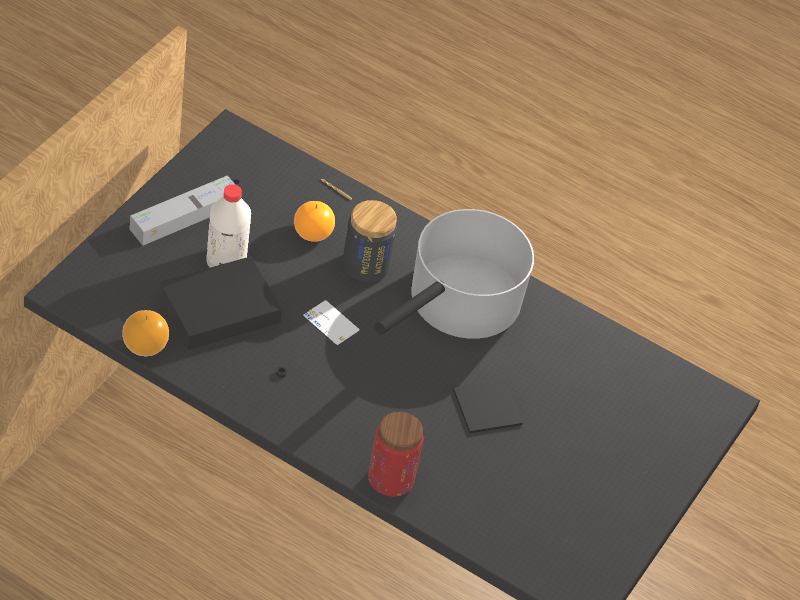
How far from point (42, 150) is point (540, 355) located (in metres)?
0.921

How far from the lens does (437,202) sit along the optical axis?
4856 millimetres

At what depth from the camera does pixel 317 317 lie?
3.686 m

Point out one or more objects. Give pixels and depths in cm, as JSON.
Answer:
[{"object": "box", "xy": [177, 212], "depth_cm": 375.6}, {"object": "card", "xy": [331, 322], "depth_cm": 368.2}]

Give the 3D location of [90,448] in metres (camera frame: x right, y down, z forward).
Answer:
(-0.615, 0.295, 4.290)

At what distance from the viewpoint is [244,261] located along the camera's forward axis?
3701mm

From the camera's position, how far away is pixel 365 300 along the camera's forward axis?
372.6 cm

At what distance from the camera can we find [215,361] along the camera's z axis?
141.57 inches

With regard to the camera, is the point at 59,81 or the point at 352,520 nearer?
the point at 352,520

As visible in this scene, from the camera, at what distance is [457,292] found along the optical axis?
11.852ft

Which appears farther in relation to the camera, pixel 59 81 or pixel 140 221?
pixel 59 81

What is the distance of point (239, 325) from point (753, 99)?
2021 millimetres

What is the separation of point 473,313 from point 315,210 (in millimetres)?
344

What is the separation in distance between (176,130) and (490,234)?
705 mm

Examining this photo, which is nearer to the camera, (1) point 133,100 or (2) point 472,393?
(2) point 472,393

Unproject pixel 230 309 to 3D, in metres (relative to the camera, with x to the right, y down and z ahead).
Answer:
(-0.285, 0.016, 3.626)

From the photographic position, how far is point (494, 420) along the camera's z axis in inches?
140.88

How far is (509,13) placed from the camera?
531.2cm
